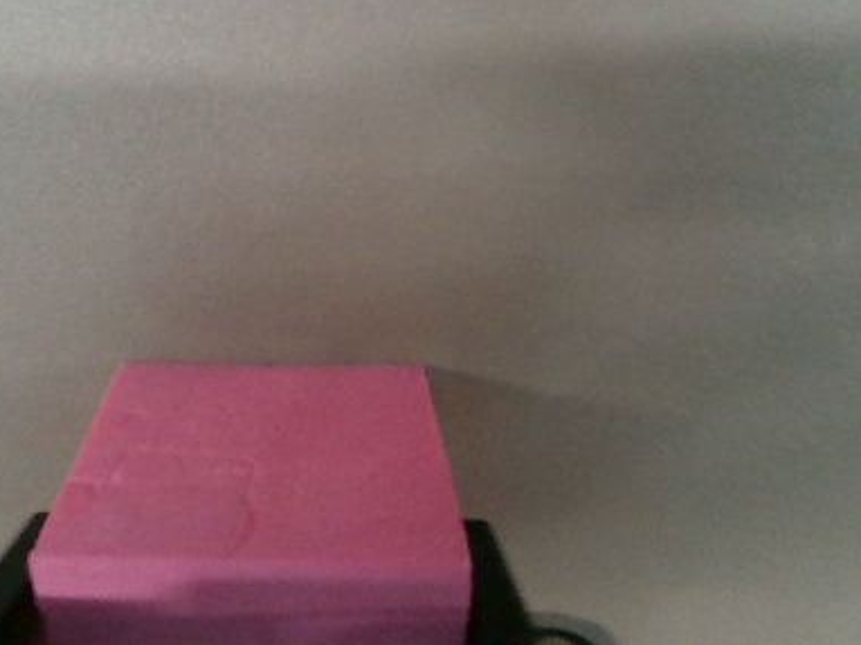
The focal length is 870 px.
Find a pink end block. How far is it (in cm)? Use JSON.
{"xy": [250, 558], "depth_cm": 11.4}
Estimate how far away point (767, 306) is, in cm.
16.1
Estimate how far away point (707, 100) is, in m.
0.15
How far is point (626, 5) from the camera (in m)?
0.14
